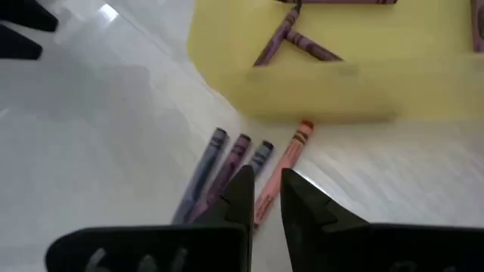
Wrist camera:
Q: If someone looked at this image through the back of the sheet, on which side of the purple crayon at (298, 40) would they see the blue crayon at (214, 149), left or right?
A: Right
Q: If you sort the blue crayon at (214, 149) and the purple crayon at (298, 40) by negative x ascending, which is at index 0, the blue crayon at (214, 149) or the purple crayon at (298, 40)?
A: The purple crayon
